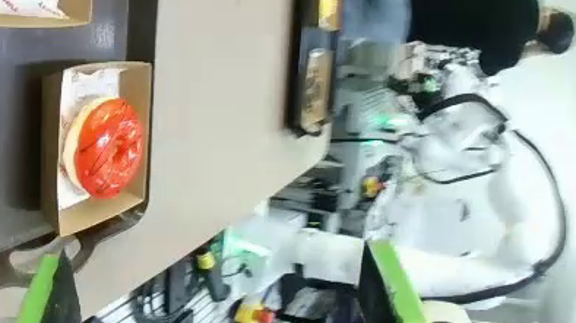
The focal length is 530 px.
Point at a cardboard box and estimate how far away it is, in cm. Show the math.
Pixel: (91, 212)
Endpoints: (97, 63), (97, 224)
Size in the image = 224 - 63 = 161 px
Real size ≈ 14.6 cm
Depth = focal length * real size / size in the image = 530 * 14.6 / 161 = 48.1 cm
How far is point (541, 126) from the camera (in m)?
4.222
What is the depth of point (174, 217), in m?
0.665
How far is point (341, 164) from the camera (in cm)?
266.8
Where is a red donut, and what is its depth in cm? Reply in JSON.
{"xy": [104, 146], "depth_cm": 46.4}
